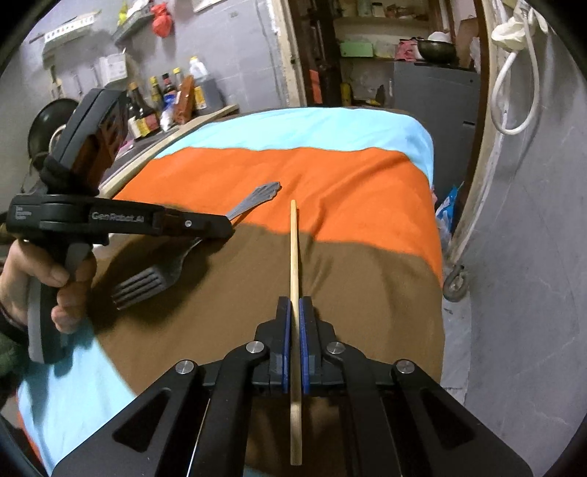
If you stretched a string from the surface at (168, 163) straight to the surface at (316, 267), how long would it be? 35.7cm
Looking at this photo, what's the depth of the striped cloth near (348, 183)? 21.5cm
I'm wondering how far the striped cloth near (348, 183) is from the surface at (163, 148). 54.4cm
Depth ordering question: the surface at (163, 148) in front of the surface at (139, 85) relative to the camera? yes
Okay, the surface at (168, 163) versus the surface at (364, 215): which one's closer to the camera? the surface at (364, 215)
